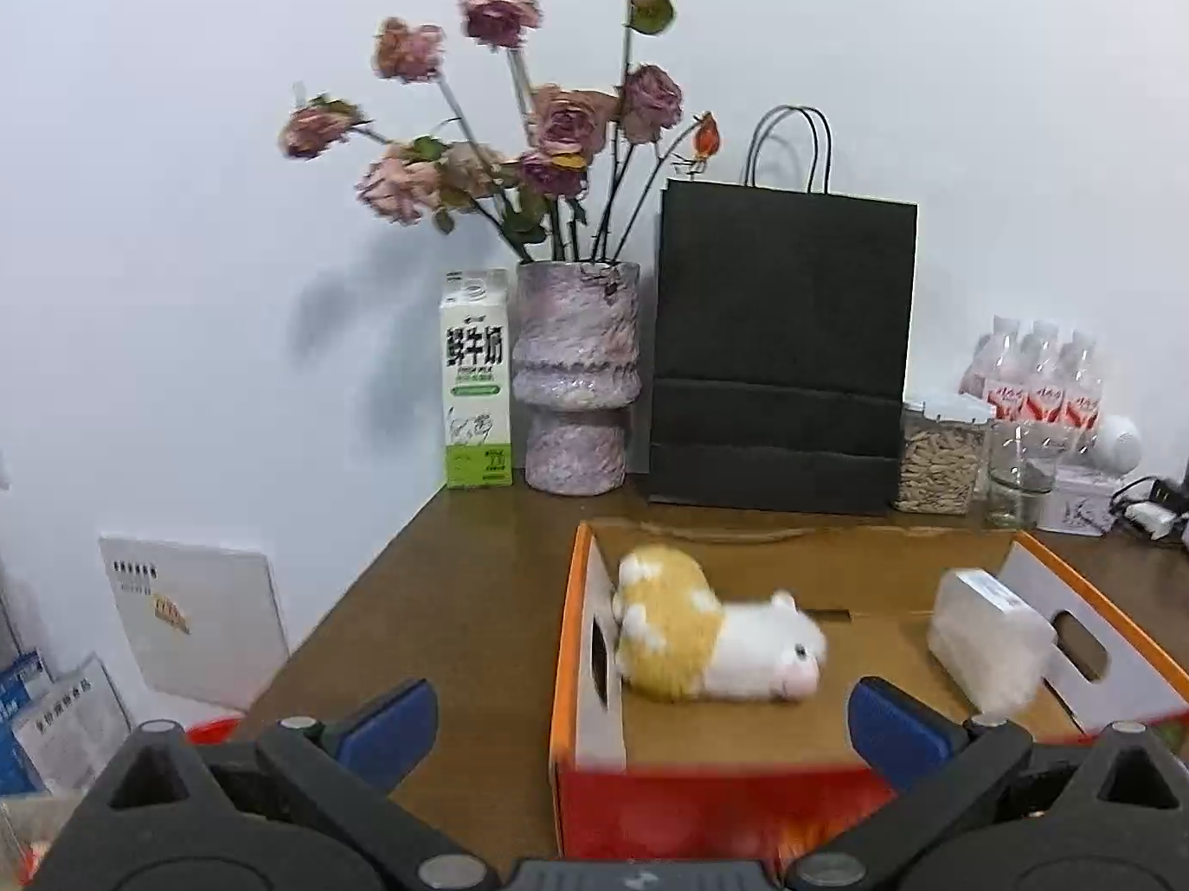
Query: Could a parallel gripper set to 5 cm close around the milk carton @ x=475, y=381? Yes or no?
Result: No
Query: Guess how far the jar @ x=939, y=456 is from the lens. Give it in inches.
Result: Approx. 25.3 in
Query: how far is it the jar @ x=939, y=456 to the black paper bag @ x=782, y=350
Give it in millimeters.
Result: Approx. 208 mm
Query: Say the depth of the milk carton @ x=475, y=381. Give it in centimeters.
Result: Approx. 65.7 cm
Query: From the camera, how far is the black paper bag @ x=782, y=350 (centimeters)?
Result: Approx. 61.6 cm
